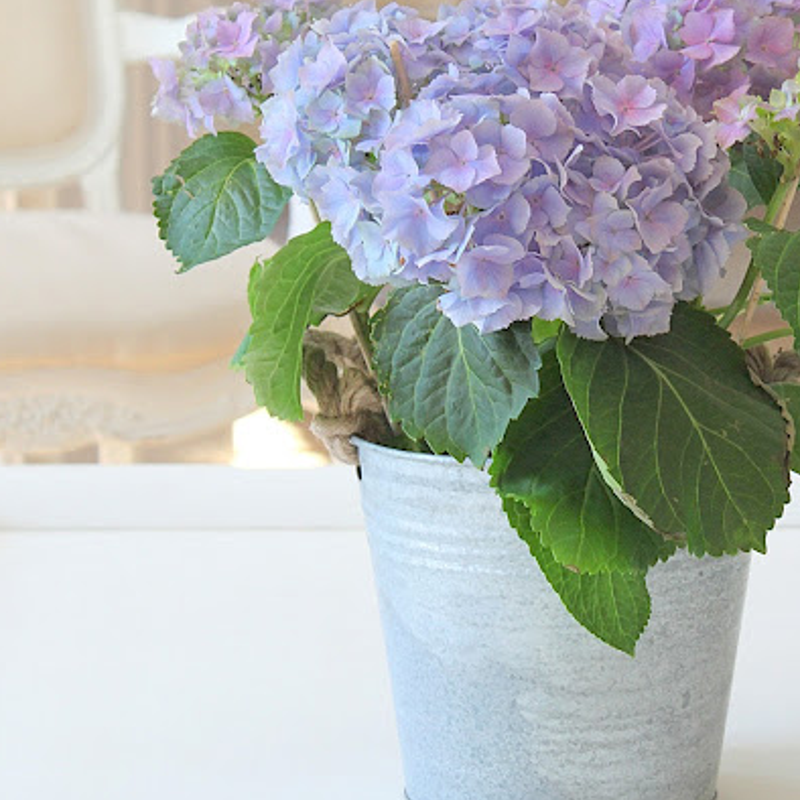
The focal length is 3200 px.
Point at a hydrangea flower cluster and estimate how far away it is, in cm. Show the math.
Pixel: (502, 165)
Edges: (271, 80), (729, 246)
Size in the image = √((729 − 271)² + (246 − 80)²) = 487 px
Real size ≈ 20.2 cm
Depth = focal length × real size / size in the image = 3200 × 20.2 / 487 = 132.7 cm
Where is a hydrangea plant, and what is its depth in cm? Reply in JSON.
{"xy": [581, 244], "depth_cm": 132.2}
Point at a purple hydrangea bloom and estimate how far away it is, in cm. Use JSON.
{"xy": [744, 27], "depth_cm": 138.8}
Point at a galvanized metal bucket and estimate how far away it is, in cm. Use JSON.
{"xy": [539, 667], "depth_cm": 145.2}
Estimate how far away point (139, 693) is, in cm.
169.8
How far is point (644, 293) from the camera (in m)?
1.32
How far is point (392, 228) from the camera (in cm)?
131.6
